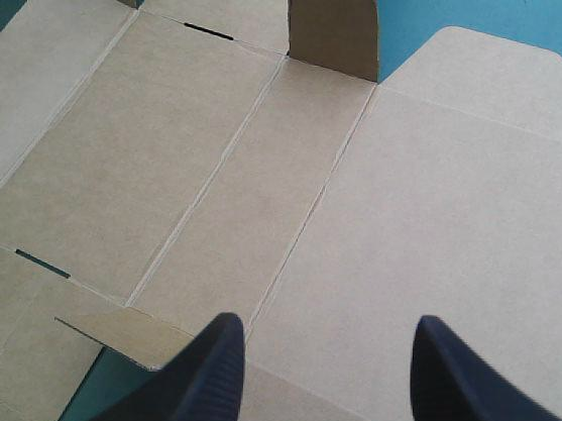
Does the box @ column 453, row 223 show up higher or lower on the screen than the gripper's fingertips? Higher.
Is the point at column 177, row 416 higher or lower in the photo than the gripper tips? Lower.
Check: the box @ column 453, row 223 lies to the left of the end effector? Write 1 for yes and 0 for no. 0
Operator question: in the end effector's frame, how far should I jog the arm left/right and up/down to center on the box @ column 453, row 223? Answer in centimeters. 10.5 centimeters to the right / 7.4 centimeters down.
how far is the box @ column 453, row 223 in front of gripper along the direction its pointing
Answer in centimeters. Approximately 27.7 centimeters.
